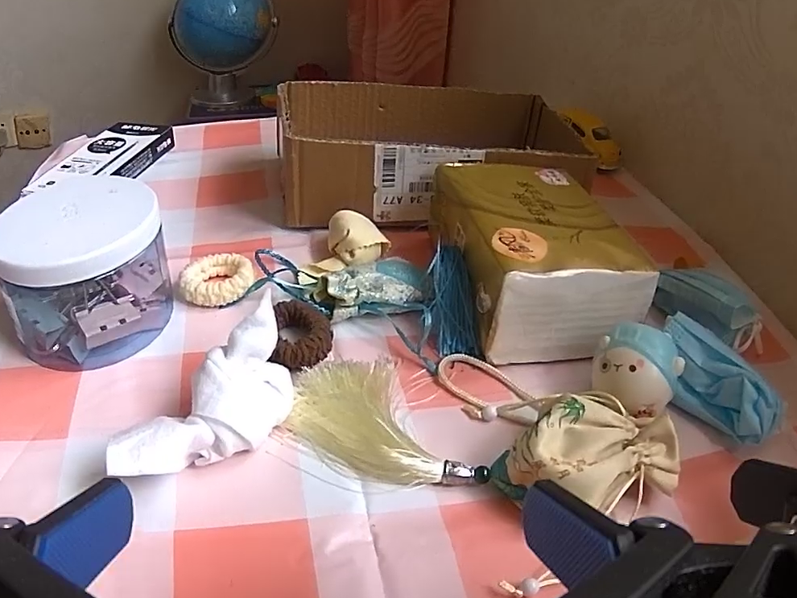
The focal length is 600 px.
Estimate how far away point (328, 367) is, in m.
0.309
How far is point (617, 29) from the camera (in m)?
0.511
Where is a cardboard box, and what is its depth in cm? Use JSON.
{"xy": [356, 145], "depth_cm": 37.3}
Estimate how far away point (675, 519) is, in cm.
23.3
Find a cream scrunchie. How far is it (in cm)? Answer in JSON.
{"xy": [216, 279], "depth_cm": 37.5}
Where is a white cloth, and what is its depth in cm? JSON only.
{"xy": [244, 396], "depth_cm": 25.7}
